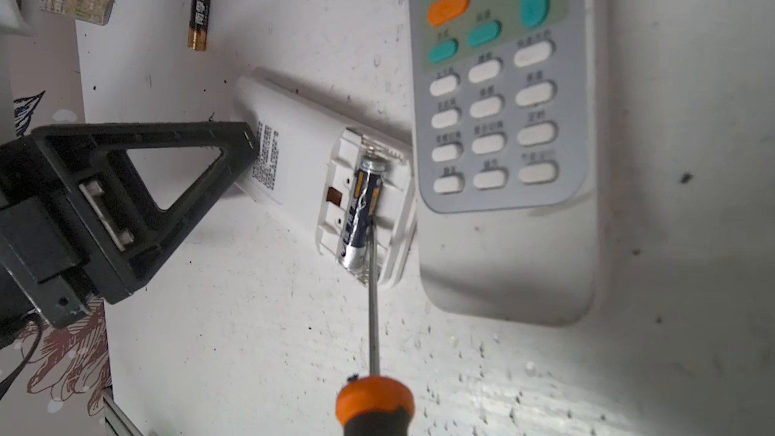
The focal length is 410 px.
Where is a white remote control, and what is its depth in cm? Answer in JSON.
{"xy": [506, 3], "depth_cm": 10.4}
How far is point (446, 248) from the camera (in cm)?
12.6
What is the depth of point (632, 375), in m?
0.105
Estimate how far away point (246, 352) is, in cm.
26.3
